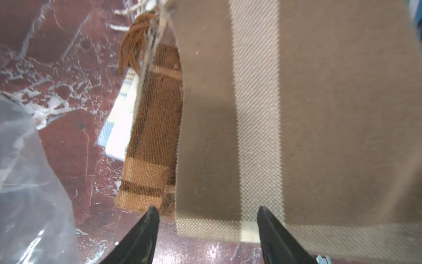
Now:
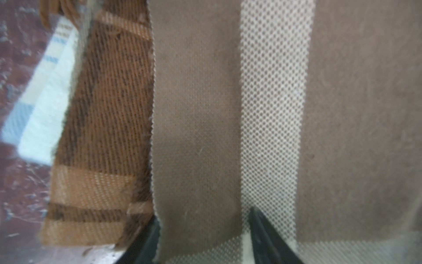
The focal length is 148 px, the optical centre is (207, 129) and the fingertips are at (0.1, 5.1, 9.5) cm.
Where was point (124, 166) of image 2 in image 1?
[163, 159]
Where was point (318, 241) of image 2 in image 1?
[303, 224]
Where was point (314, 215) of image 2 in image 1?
[299, 202]
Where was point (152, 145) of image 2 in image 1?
[178, 144]
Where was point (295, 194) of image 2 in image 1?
[281, 184]
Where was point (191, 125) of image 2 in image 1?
[203, 132]
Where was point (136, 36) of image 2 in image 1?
[172, 78]
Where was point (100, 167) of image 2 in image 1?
[150, 159]
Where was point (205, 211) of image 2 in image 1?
[209, 190]
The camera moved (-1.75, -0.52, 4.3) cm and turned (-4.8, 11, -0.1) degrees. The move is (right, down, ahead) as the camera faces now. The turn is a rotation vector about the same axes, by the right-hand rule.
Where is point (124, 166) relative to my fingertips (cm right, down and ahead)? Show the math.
Same point in image 1: (163, 159)
Lens distortion: small
Without the rotation = (163, 159) rotated by (4.8, -11, 0.1) degrees = (131, 148)
Shift in y = 148 - 166 = -18 px
Pixels from centre = 148 - 129 = 19 px
Depth = (focal length · move down - pixels from centre · move ahead) / shift = (148 · (-0.52) - 19 · 4.3) / (-18) = (-76.96 - 81.7) / (-18) = -158.66 / (-18) = 8.8 cm
Right of the camera ≈ -4.9 cm
Down from the camera ≈ 2.0 cm
Offset = (right, down, depth) - fingertips = (-4.9, 2.0, 8.8) - (0.1, 5.1, 9.5) = (-5.0, -3.1, -0.7) cm
Between the fingers? no
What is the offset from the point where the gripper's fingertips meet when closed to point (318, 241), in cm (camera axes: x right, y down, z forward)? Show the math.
Same point in image 1: (303, 224)
Lens distortion: small
Without the rotation = (303, 224) rotated by (4.8, -11, 0.1) degrees = (263, 200)
Shift in x = 263 - 318 = -55 px
Pixels from centre = 263 - 207 = 56 px
Depth = (focal length · move right - pixels from centre · move ahead) / shift = (148 · (-1.75) - 56 · 4.3) / (-55) = (-259 - 240.8) / (-55) = -499.8 / (-55) = 9.1 cm
Right of the camera ≈ 6.8 cm
Down from the camera ≈ 6.4 cm
Offset = (right, down, depth) - fingertips = (6.8, 6.4, 9.1) - (0.1, 5.1, 9.5) = (6.7, 1.3, -0.4) cm
Between the fingers? no
